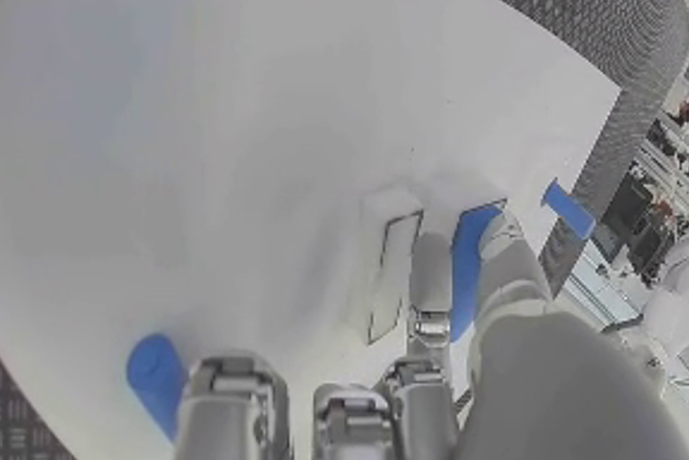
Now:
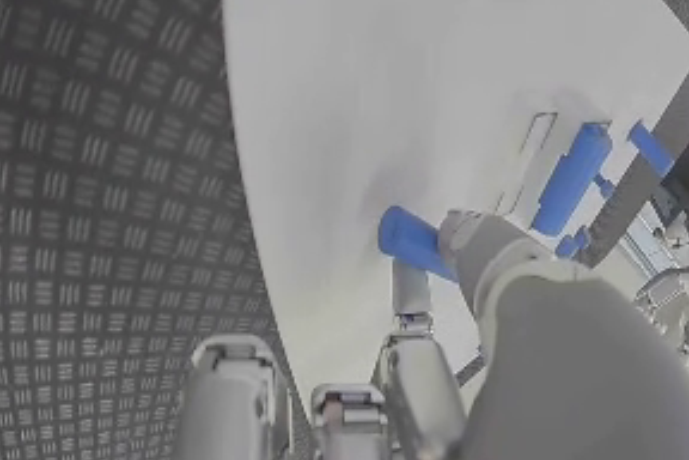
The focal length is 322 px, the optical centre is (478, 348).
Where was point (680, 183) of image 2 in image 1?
[619, 218]
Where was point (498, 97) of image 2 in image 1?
[342, 217]
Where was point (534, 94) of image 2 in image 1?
[397, 196]
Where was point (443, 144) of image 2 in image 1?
[279, 293]
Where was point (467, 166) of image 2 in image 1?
[322, 303]
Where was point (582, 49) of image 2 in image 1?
[457, 125]
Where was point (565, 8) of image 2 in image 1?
[418, 82]
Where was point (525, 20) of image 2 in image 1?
[354, 115]
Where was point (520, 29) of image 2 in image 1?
[351, 129]
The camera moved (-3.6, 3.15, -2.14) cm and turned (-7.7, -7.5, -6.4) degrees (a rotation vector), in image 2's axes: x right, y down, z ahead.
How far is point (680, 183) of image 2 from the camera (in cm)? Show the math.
Same point in image 1: (619, 218)
Lens distortion: too large to triangulate
Estimated depth ≈ 146.5 cm
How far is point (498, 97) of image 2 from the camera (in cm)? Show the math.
Same point in image 1: (342, 217)
Lens distortion: too large to triangulate
Estimated depth ≈ 11.9 cm
